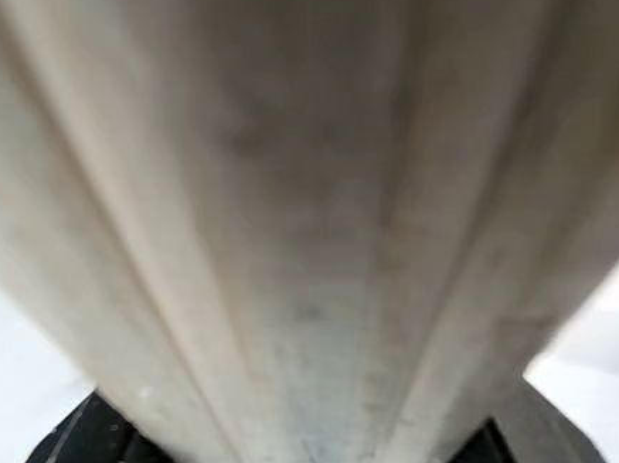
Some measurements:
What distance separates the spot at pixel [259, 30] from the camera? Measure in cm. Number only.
3.3
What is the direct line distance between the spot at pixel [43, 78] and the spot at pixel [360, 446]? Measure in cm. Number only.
5.8
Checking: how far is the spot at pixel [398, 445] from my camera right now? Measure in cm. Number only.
6.1
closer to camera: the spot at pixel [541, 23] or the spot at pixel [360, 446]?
spot at pixel [541, 23]
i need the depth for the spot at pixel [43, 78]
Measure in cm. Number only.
3.5
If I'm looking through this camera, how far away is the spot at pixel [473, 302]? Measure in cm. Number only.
4.6
